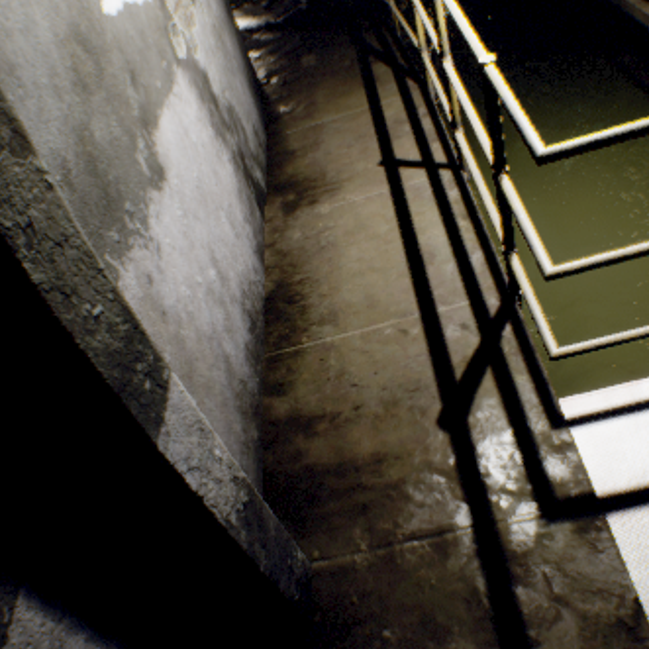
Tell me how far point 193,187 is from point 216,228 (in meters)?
0.28

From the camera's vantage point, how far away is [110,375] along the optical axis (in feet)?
4.51

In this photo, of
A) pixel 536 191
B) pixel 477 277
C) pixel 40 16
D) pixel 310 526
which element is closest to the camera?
pixel 40 16

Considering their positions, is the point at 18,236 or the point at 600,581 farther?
the point at 600,581

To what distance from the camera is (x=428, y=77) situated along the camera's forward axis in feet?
16.3

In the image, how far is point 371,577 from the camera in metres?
2.44

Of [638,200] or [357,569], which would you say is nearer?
[357,569]

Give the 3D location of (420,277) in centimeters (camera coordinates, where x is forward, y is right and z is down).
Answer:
(355, 56, -27)

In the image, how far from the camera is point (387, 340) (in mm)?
3297

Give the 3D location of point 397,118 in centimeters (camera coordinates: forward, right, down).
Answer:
(489, 58, -160)

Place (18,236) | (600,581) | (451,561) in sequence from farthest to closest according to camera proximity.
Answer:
1. (451,561)
2. (600,581)
3. (18,236)

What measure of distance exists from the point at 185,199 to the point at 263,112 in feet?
10.1

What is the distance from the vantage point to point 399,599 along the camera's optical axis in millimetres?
2350

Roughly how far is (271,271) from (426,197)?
111cm

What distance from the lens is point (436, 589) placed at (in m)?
2.33

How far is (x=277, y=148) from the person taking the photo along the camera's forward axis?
16.8 feet

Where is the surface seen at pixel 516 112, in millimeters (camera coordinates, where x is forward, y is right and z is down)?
(2120, 661, -721)

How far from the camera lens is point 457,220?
3.81m

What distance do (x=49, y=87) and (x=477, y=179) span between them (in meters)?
2.38

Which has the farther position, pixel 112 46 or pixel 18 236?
pixel 112 46

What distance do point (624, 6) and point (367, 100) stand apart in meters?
2.31

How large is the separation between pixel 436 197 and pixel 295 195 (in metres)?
1.07

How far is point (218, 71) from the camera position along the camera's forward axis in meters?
4.19
